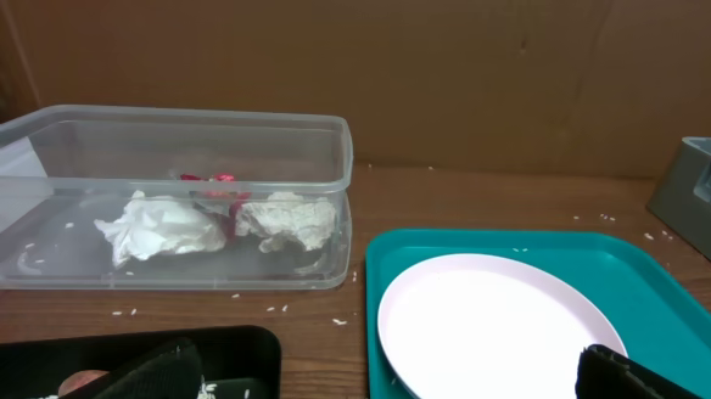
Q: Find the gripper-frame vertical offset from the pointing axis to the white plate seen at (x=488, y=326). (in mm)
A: 151 millimeters down
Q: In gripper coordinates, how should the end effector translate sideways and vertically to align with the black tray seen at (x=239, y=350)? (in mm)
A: 99 millimeters left; 119 millimeters down
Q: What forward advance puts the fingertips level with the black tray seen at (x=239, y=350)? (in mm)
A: about 124 millimeters
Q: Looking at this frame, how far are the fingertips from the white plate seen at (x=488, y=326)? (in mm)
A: about 251 millimeters
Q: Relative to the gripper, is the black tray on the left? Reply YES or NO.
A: YES
